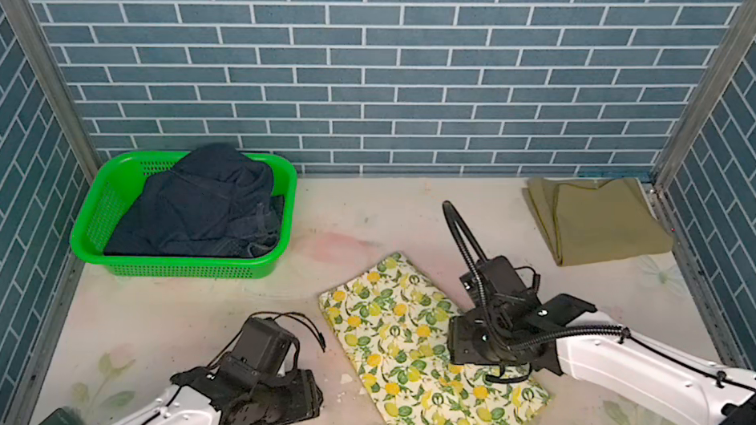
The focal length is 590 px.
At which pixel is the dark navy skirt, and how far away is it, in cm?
(218, 201), 110.9 cm
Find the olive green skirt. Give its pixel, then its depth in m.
(607, 219), 1.154 m
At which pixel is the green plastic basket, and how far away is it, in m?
(112, 180), 1.130 m
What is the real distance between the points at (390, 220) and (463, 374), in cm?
35.6
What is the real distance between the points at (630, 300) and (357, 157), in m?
0.59
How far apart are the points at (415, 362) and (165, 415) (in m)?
0.48
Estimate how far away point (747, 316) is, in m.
1.02
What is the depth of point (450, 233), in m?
0.71
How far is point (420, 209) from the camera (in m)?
1.20
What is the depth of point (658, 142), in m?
1.22
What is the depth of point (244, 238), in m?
1.07
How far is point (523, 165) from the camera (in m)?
1.27
